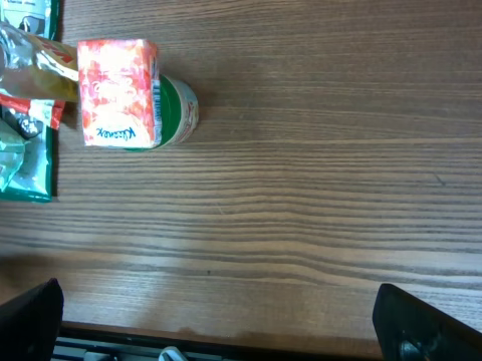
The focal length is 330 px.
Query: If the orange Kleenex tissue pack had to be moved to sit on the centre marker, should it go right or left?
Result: Right
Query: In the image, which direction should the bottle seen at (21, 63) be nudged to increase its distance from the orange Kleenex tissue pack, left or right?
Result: Left
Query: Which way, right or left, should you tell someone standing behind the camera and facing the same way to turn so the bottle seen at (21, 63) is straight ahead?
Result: Left
